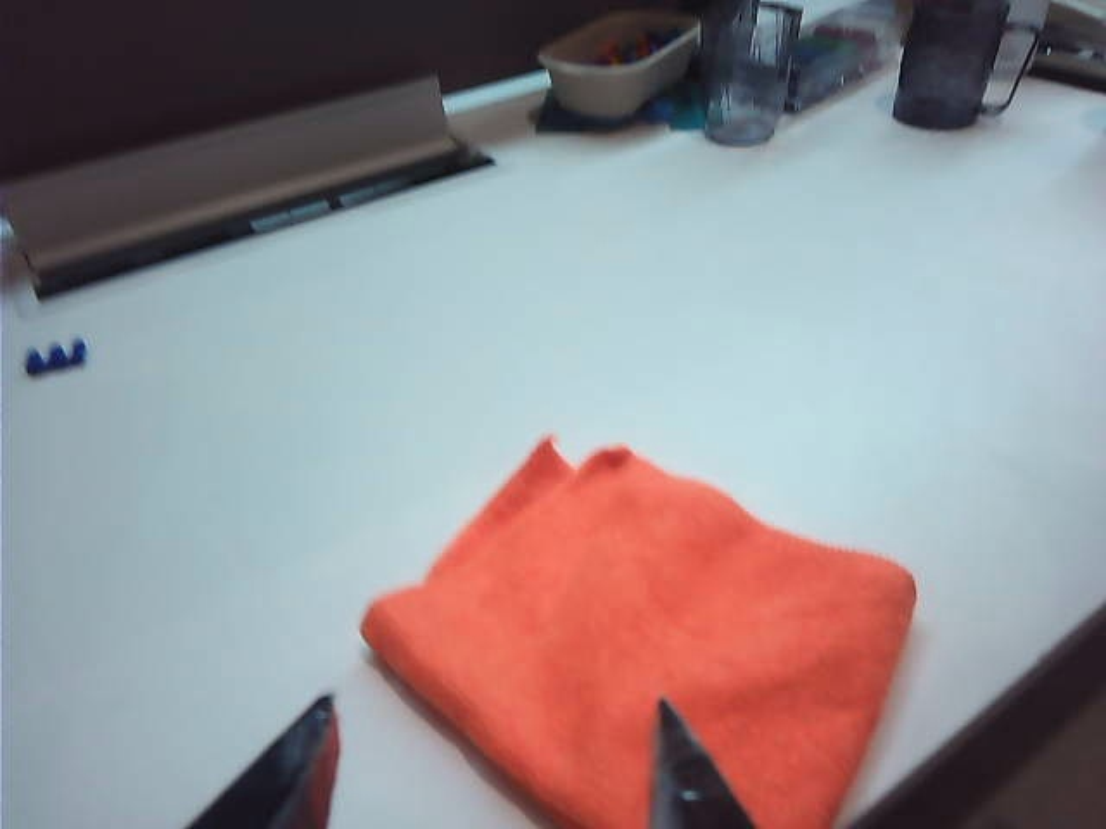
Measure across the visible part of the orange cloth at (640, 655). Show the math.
Physical span ≈ 18.2 cm
Endpoints: (432, 567), (865, 751)
Apparent span = √((865 - 432)² + (751 - 567)²) = 470 px
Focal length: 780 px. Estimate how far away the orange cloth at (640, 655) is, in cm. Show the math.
Distance from the camera = focal length × physical span / apparent span = 780 × 18.2 / 470 = 30.2 cm
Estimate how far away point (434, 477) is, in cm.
39.4
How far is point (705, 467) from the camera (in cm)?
39.0
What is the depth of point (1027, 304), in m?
0.48
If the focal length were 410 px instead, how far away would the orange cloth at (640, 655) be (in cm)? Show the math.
Distance from the camera = focal length × physical span / apparent span = 410 × 18.2 / 470 = 15.9 cm
